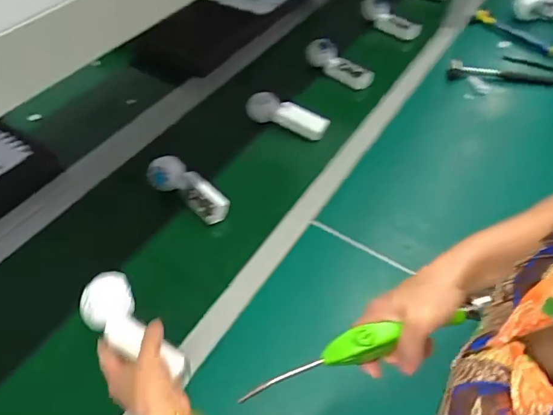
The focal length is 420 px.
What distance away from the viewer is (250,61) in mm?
1100

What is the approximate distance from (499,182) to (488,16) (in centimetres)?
50.2

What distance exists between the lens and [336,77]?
3.532ft

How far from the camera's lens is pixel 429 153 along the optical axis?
1.018 m

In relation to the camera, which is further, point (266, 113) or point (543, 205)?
point (266, 113)

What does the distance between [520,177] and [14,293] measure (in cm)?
115.1

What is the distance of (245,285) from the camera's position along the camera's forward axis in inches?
26.72

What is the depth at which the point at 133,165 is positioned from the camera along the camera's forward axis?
81.9cm

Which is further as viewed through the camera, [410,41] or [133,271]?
[410,41]

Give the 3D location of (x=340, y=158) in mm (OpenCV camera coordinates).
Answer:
(126, -99, 856)

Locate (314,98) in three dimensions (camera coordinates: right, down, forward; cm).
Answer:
(8.9, -26.1, 101.7)

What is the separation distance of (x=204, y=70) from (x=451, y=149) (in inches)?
26.21

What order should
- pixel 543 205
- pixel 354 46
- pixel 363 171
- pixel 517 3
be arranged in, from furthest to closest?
pixel 517 3, pixel 354 46, pixel 363 171, pixel 543 205

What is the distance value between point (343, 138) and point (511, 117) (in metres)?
0.440

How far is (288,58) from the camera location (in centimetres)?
116.9

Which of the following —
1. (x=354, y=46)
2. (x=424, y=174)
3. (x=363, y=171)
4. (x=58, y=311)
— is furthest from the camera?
(x=354, y=46)

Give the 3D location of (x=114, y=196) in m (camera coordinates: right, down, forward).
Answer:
(-0.292, -0.021, 0.729)

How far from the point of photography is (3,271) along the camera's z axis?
65.8 cm

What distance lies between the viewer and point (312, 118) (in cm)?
91.3

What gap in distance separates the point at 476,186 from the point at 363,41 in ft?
1.577

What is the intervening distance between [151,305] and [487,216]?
2.777ft

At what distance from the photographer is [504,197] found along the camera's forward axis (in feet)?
3.631
